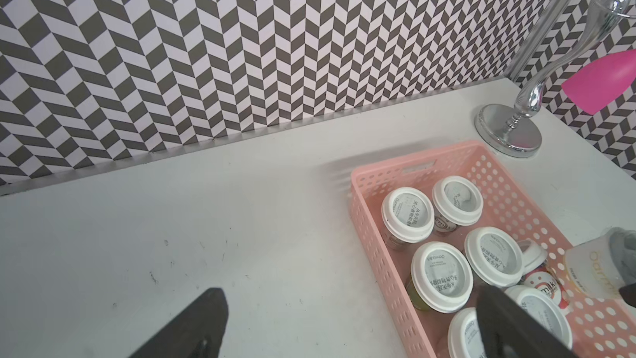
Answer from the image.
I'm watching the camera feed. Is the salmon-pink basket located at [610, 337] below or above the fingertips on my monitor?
below
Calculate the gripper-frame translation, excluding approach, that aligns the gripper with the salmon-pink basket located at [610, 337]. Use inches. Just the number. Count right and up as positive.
(12.9, -9.8)
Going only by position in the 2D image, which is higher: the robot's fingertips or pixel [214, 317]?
the robot's fingertips
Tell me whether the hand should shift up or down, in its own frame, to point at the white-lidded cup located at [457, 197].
down
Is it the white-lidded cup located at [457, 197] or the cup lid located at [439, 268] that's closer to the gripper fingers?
cup lid
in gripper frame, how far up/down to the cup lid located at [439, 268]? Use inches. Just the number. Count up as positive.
-7.1
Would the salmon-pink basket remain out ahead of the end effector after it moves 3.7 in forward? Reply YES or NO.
YES
